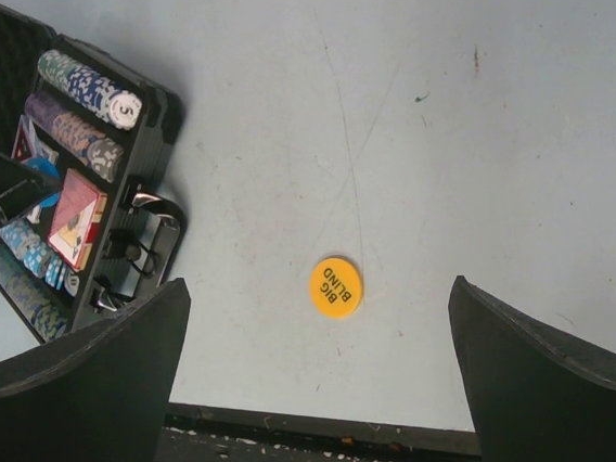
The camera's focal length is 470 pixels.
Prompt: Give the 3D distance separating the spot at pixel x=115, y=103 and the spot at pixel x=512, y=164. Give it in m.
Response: From the spot at pixel x=115, y=103 to the spot at pixel x=512, y=164 it is 0.38 meters.

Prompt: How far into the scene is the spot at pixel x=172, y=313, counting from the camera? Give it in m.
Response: Looking through the camera, the spot at pixel x=172, y=313 is about 0.13 meters away.

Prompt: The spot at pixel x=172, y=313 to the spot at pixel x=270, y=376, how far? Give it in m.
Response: Taking depth into account, the spot at pixel x=172, y=313 and the spot at pixel x=270, y=376 are 0.32 meters apart.

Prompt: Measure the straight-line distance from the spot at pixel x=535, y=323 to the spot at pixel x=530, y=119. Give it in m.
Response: The distance separating the spot at pixel x=535, y=323 and the spot at pixel x=530, y=119 is roughly 0.26 meters.

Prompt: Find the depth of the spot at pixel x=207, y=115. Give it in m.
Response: The distance from the camera to the spot at pixel x=207, y=115 is 0.49 meters.

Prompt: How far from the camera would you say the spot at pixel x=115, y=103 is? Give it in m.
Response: The spot at pixel x=115, y=103 appears at a camera distance of 0.48 meters.

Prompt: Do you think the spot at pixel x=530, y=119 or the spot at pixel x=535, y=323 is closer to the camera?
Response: Between the spot at pixel x=530, y=119 and the spot at pixel x=535, y=323, the one more in the foreground is the spot at pixel x=535, y=323.

